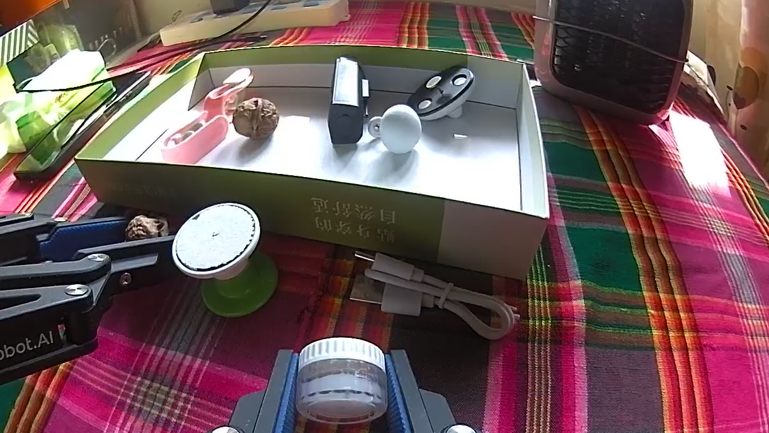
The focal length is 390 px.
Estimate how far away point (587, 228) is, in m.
0.158
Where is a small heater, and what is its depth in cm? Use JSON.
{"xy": [615, 25], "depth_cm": 16.8}
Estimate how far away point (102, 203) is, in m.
0.212
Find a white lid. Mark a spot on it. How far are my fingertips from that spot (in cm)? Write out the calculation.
Where the fingertips would meet: pixel (340, 371), depth ≈ 12.9 cm
White lid: pixel (342, 352), depth ≈ 10.8 cm
Forward = object depth - fingertip depth = 10.8 - 12.9 = -2.1 cm
Right of the fingertips ≈ 0.1 cm
Down from the fingertips ≈ -1.2 cm
Straight-line distance = √(forward² + right² + down²) = √((-2.1)² + 0.1² + (-1.2)²) = 2.4 cm
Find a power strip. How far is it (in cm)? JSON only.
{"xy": [265, 19], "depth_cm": 39.1}
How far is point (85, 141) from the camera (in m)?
0.274
